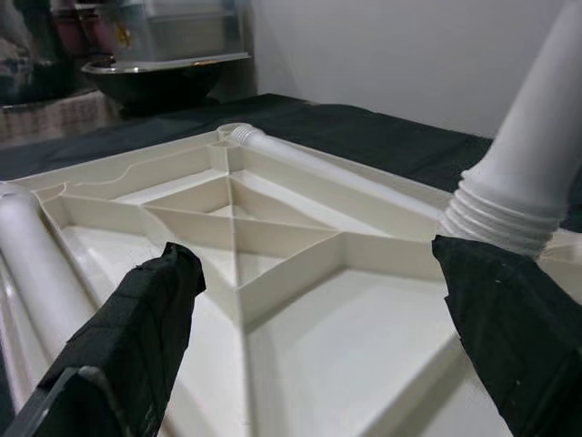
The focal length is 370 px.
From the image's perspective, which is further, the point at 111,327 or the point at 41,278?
the point at 41,278

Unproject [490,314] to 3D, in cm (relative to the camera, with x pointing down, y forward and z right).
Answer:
(2.1, 7.8, 4.1)

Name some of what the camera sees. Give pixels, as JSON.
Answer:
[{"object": "dark bowl", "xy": [155, 77]}]

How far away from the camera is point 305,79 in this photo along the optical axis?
35.00 inches

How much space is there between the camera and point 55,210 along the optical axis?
1.186 feet

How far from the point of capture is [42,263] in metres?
0.274

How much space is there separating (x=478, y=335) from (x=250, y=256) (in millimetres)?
225

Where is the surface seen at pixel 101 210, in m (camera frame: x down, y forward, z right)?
(-0.006, 0.349, -0.187)

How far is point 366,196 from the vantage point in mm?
356

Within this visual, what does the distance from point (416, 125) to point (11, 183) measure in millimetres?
609

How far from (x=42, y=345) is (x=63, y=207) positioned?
0.196 metres

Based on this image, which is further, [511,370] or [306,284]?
[306,284]

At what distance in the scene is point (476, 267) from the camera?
0.085m

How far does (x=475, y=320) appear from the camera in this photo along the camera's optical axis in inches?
3.30

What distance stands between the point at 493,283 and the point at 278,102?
2.715 ft

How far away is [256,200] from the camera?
1.196 ft

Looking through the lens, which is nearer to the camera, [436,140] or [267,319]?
[267,319]

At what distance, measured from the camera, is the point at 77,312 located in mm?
233
